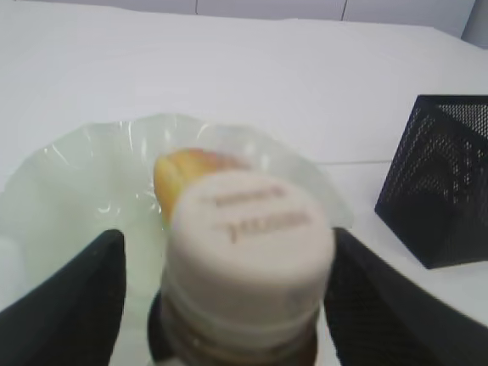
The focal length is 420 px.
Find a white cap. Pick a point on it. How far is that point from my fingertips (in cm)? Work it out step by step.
Where the fingertips would meet: pixel (225, 258), depth ~ 12.0 cm
White cap: pixel (251, 247), depth ~ 7.5 cm
Ahead = object depth - fingertip depth = 7.5 - 12.0 = -4.5 cm
Right of the fingertips ~ 0.4 cm
Down from the fingertips ~ -1.4 cm
Total distance = sqrt(ahead**2 + right**2 + down**2) = sqrt((-4.5)**2 + 0.4**2 + (-1.4)**2) = 4.7 cm
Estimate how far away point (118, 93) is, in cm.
52.2
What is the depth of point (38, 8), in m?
0.82
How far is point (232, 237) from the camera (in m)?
0.08
